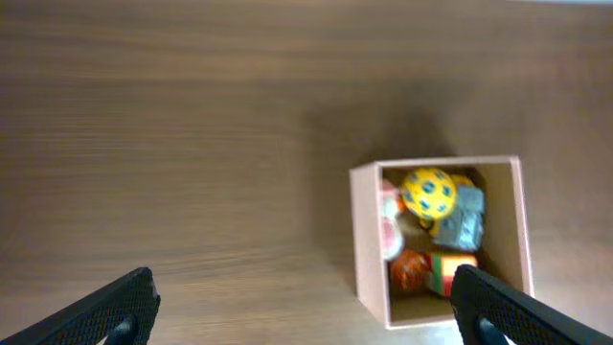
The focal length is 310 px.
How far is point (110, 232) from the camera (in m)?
0.406
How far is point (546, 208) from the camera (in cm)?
50.0
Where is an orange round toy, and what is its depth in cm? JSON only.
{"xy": [409, 266], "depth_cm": 43.8}
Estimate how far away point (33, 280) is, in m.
0.388
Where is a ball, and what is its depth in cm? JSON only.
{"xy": [428, 186], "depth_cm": 37.8}
